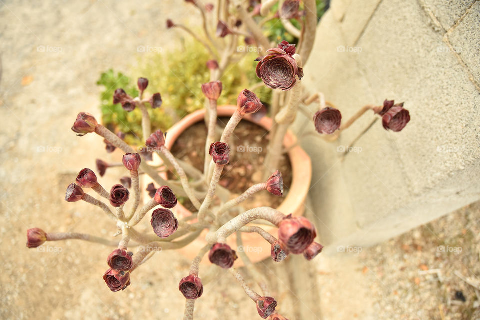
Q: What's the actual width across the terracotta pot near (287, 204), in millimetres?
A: 360 mm
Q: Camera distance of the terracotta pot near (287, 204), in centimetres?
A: 89.0 cm
